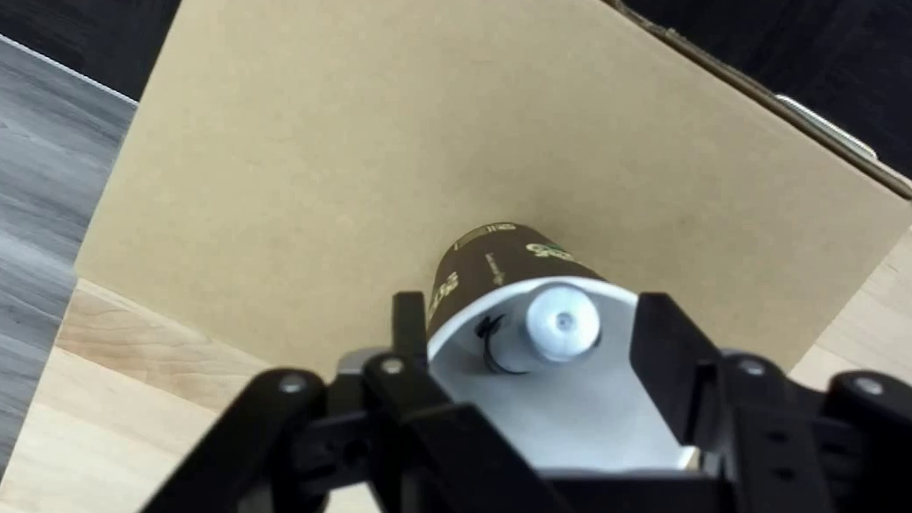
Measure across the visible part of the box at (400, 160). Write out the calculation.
Real size: about 31.9 cm
Opposite edges: (118, 160), (867, 160)
Size in pixels = 867 - 118 = 749 px
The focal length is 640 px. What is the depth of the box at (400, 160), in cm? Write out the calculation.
Depth = focal length * real size / size in pixels = 640 * 31.9 / 749 = 27.3 cm
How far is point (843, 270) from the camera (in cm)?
29.2
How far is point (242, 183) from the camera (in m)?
0.270
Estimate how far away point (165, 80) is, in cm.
25.5
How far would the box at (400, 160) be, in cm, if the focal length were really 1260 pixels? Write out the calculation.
Depth = focal length * real size / size in pixels = 1260 * 31.9 / 749 = 53.7 cm
